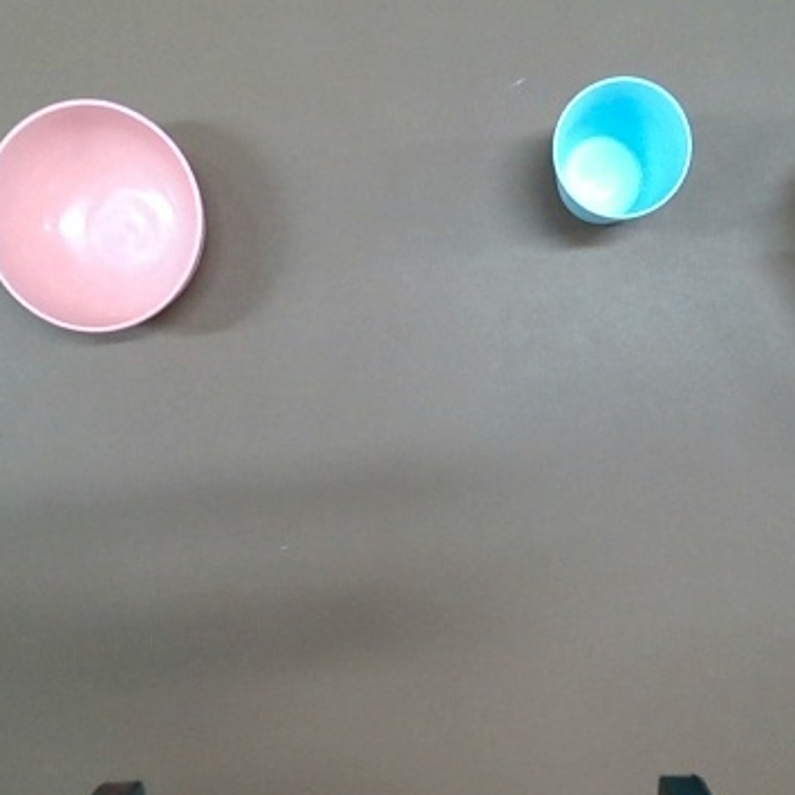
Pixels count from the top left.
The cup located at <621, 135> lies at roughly 546 mm from the camera.
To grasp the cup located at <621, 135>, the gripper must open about 82 mm.
